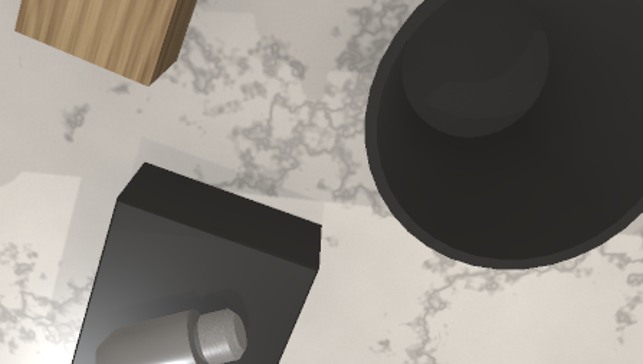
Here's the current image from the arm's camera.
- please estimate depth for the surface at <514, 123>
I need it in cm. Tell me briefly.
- Roughly 25.4 centimetres from the viewpoint.
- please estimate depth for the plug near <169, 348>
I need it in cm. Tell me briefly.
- Roughly 22.5 centimetres from the viewpoint.
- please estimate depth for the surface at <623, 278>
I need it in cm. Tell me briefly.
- Roughly 27.8 centimetres from the viewpoint.
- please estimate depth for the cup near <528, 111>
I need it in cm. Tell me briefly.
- Roughly 25.2 centimetres from the viewpoint.
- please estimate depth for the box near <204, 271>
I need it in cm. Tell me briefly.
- Roughly 23.9 centimetres from the viewpoint.
